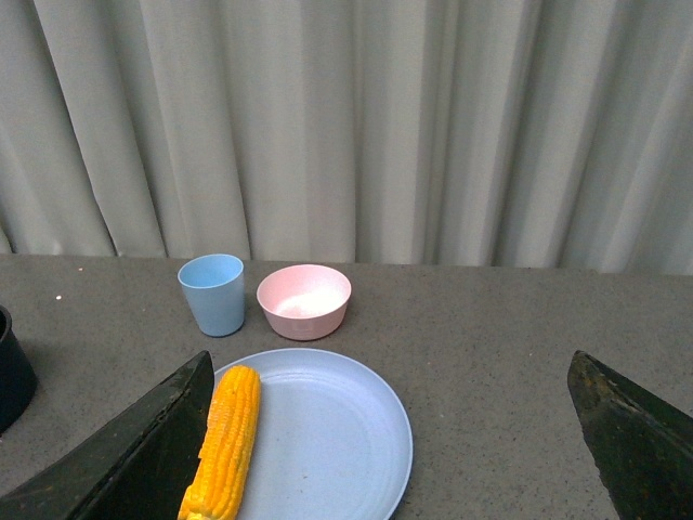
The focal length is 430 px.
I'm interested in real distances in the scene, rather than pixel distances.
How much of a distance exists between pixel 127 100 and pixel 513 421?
0.64m

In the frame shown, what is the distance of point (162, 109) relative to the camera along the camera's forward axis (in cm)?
57.0

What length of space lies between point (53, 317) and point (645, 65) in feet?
2.77

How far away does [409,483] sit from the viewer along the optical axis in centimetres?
37.0

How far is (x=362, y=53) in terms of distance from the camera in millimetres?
569

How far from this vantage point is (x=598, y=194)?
0.65m

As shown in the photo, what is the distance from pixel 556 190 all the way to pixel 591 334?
8.47 inches

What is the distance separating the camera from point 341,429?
412 millimetres

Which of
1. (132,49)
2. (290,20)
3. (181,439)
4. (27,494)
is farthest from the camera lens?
(132,49)

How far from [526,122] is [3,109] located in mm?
729

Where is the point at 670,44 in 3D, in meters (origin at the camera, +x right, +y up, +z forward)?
(0.393, 0.268, 0.520)

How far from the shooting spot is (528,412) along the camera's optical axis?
432 millimetres

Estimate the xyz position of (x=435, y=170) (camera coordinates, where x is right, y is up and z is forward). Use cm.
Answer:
(13.3, 14.2, 64.9)

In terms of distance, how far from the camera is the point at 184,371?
0.292ft

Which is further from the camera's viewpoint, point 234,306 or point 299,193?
point 299,193

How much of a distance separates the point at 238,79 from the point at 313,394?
421mm

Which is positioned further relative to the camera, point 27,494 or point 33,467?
point 33,467

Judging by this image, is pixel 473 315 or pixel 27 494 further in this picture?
pixel 473 315

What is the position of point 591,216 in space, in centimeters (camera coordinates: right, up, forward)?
(37.8, 7.6, 66.1)

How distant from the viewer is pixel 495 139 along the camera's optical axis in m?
0.59

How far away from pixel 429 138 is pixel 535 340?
305 mm

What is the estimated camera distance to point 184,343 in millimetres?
528

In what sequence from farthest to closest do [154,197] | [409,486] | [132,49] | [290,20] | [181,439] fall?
[154,197]
[132,49]
[290,20]
[409,486]
[181,439]
